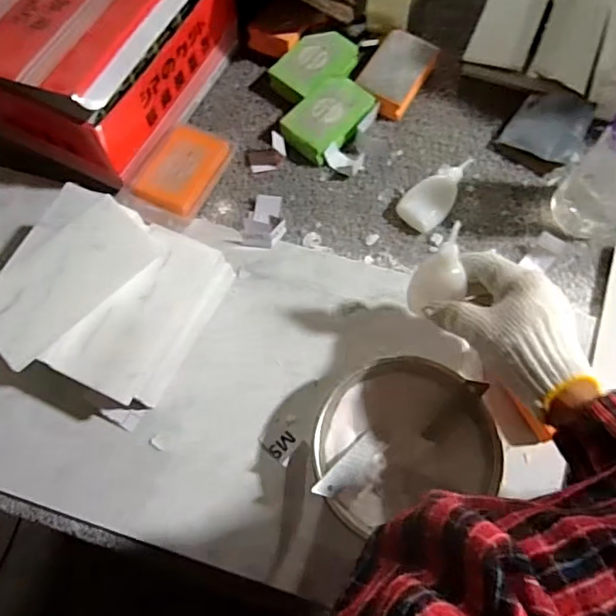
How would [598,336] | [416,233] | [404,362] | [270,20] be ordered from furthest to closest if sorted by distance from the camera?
[270,20] > [416,233] > [598,336] > [404,362]

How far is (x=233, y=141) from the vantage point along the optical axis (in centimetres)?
59.8

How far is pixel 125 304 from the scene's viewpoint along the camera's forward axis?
0.46m

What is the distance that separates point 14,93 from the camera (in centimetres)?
50.7

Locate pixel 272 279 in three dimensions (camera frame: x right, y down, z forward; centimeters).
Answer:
(-3.5, -2.9, 53.6)

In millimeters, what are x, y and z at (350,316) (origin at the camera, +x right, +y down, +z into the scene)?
(41, 8, 518)

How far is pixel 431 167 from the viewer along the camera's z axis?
0.59 metres

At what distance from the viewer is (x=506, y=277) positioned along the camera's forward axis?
391mm

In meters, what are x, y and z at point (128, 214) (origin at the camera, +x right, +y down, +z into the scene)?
(-0.156, -0.081, 0.468)

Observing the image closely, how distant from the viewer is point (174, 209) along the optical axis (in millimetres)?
536

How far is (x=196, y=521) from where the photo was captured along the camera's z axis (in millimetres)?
463

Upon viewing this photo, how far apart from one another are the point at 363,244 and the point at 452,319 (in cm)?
17.2

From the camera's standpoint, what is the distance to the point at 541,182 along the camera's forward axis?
579 mm

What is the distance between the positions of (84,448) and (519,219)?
482 mm

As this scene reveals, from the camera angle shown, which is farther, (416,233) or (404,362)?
(416,233)

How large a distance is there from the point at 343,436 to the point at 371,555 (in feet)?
0.66

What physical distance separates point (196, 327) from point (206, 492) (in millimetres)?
146

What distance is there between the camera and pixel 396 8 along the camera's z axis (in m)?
0.60

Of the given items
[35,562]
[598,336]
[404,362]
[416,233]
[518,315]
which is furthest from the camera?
[35,562]

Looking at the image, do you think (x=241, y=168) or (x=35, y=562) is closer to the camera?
(x=241, y=168)

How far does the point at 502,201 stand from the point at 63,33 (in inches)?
17.97

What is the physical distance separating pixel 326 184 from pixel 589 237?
276mm

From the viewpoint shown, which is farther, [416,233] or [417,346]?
[416,233]
